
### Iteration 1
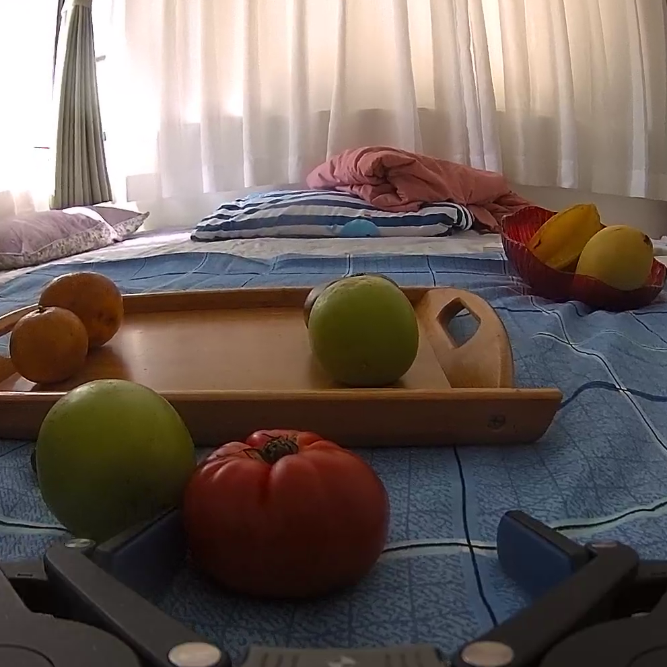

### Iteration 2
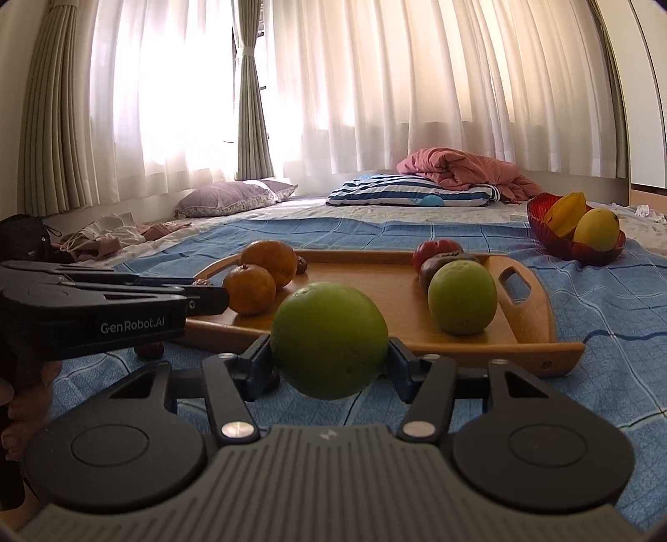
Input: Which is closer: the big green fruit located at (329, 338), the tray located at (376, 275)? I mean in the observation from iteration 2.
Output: the big green fruit
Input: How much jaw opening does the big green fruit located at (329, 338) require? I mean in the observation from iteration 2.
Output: about 4.6 cm
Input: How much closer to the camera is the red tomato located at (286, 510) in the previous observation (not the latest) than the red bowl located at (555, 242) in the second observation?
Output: 30.0 cm
